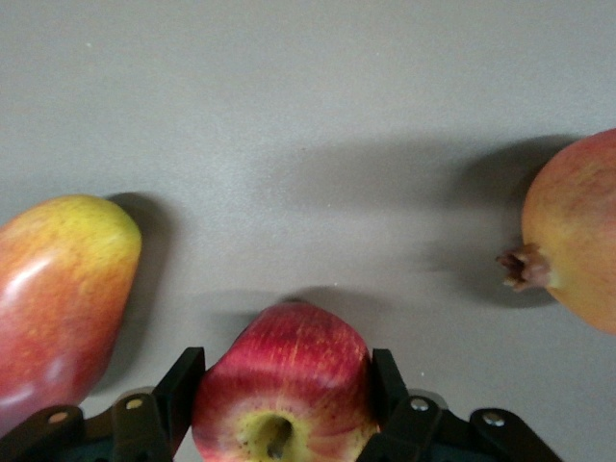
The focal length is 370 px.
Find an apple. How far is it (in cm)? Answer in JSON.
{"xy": [285, 397], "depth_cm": 12.2}
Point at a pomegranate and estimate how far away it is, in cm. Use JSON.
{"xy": [565, 257], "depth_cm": 11.9}
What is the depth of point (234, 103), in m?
0.17
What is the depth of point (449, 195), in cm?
16.6
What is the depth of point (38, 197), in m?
0.19
